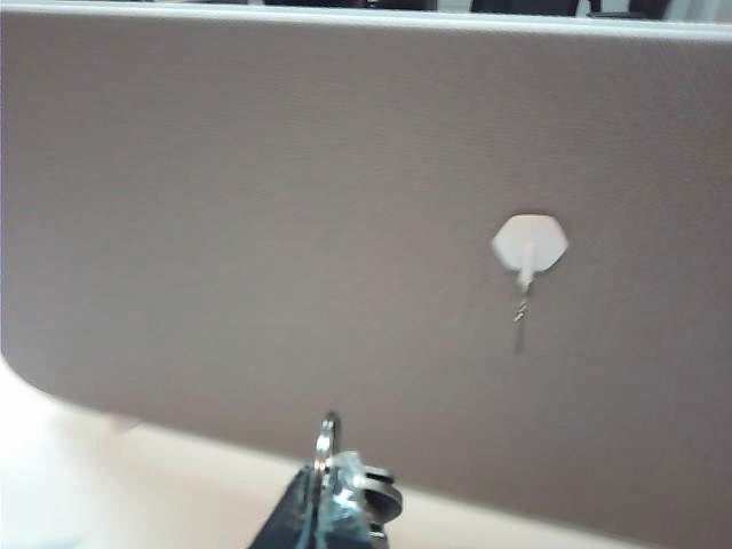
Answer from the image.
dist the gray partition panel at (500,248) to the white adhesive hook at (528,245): 0.013 m
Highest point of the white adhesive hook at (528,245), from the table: 0.266 m
